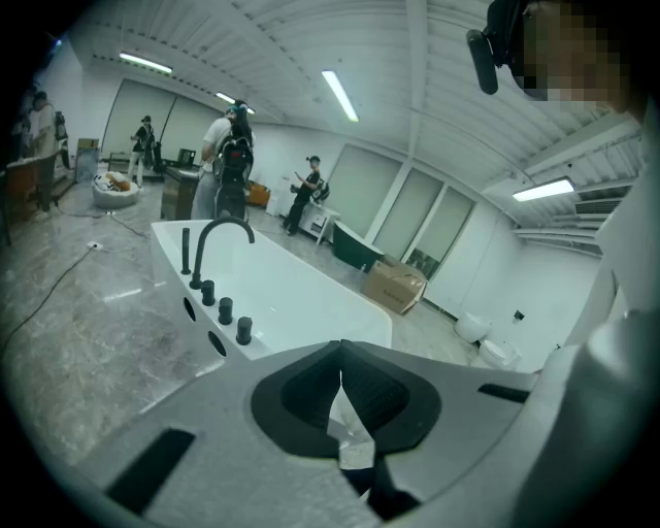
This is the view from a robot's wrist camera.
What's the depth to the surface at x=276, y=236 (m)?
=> 2.88 meters.
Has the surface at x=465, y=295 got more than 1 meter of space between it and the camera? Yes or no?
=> Yes.
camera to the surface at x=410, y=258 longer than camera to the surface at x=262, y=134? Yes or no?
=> No.
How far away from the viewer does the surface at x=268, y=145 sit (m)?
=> 3.94 meters.
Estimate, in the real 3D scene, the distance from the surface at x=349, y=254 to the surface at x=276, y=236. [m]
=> 1.48 meters.
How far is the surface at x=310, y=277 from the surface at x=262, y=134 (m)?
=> 5.63 meters.
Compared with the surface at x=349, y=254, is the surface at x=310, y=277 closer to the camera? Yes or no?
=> Yes.
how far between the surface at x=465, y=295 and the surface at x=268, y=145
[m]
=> 6.80 meters.
